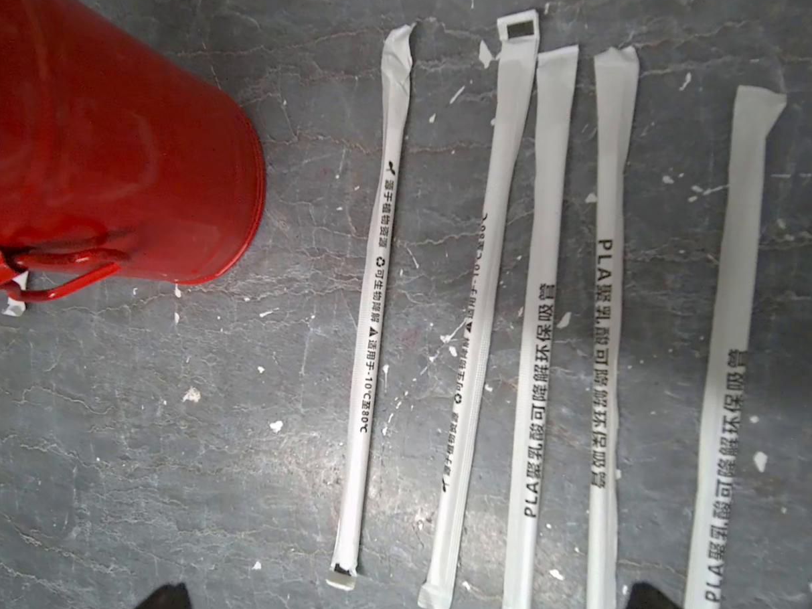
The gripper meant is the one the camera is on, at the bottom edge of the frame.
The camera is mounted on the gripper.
Input: How far left/right, up/down and in/out from the fingertips is the red can at 87,162?
Options: left: 10.0cm, up: 7.4cm and forward: 8.1cm | right: 10.0cm, down: 7.4cm and forward: 8.1cm | left: 10.0cm, down: 7.4cm and forward: 8.1cm | right: 10.0cm, up: 7.4cm and forward: 8.1cm
Output: left: 10.0cm, up: 7.4cm and forward: 8.1cm
